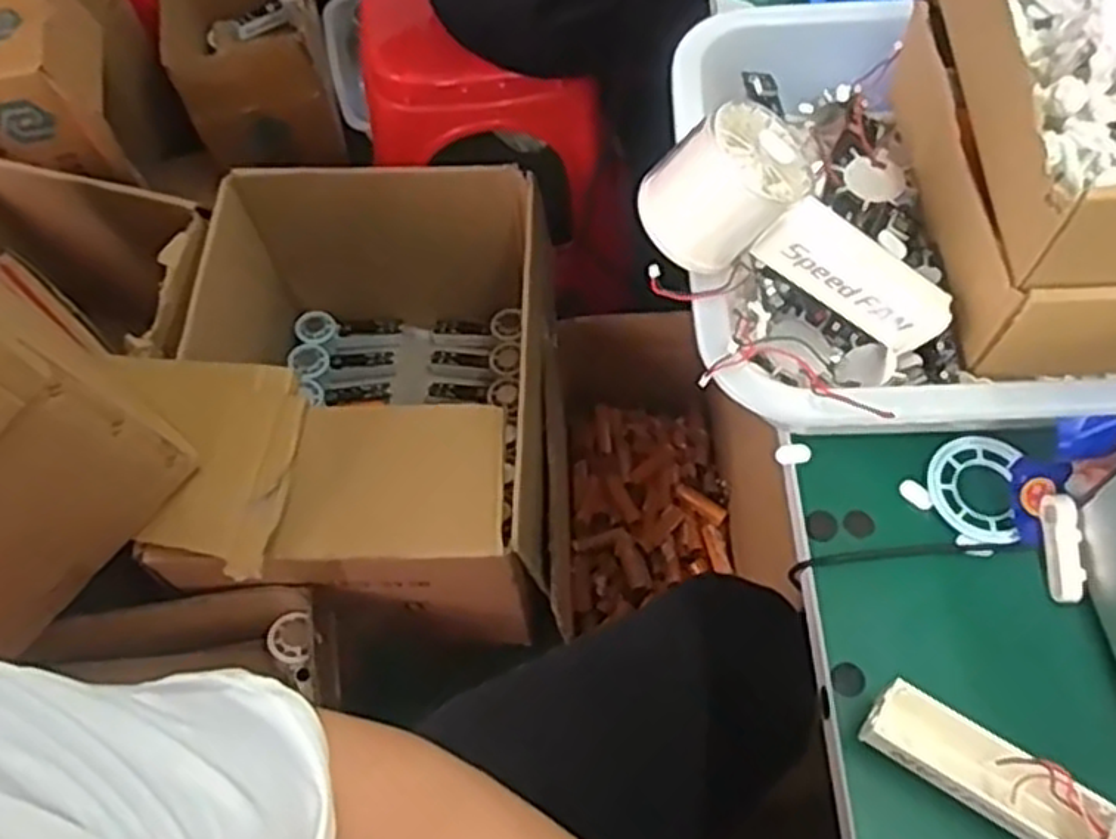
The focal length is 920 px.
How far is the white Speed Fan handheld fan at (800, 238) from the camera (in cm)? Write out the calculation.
Edge pixels: (699, 122), (914, 350)
Physical size ~ 15.0 cm
Apparent size = sqrt((914 - 699)**2 + (350 - 122)**2) = 313 px
Distance = focal length * physical size / apparent size = 920 * 15.0 / 313 = 44.1 cm
